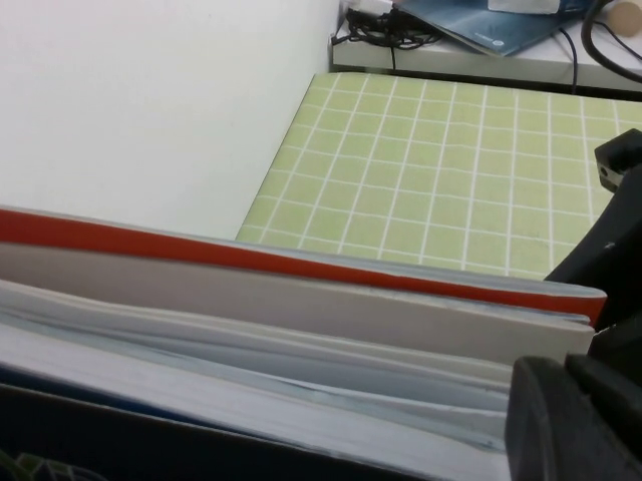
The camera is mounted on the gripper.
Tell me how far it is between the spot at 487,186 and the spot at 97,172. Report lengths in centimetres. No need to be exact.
48 centimetres.
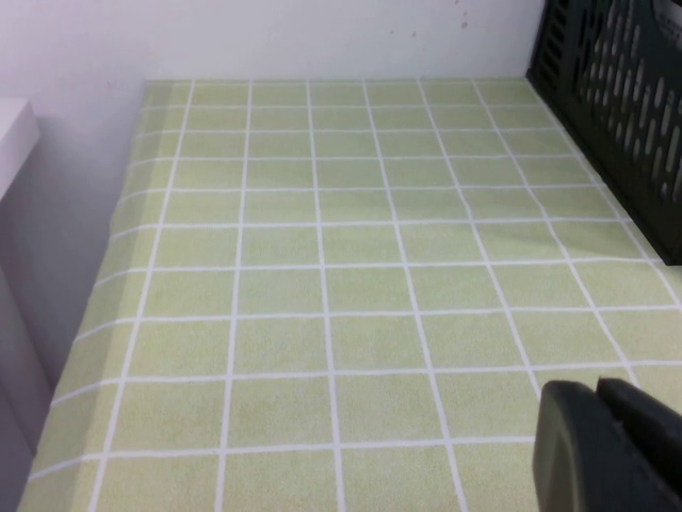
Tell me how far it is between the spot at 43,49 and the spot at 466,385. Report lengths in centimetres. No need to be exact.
45 centimetres.
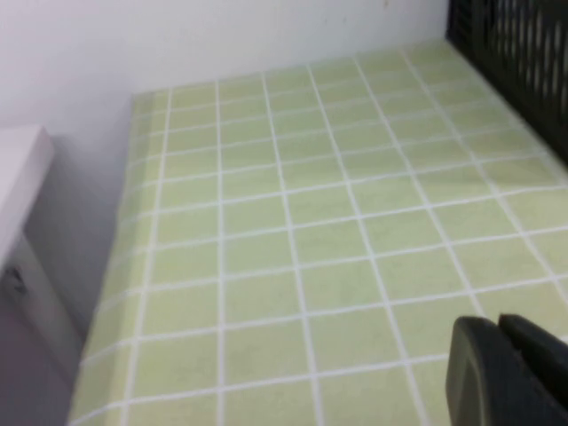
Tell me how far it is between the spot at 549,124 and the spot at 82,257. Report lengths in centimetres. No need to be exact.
56 centimetres.
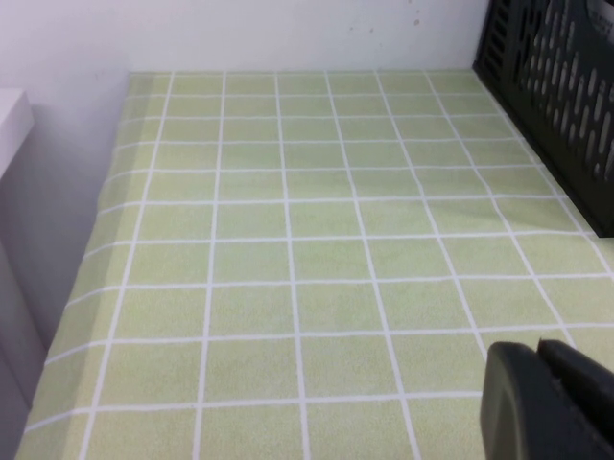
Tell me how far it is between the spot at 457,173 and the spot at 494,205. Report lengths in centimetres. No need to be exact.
4 centimetres.
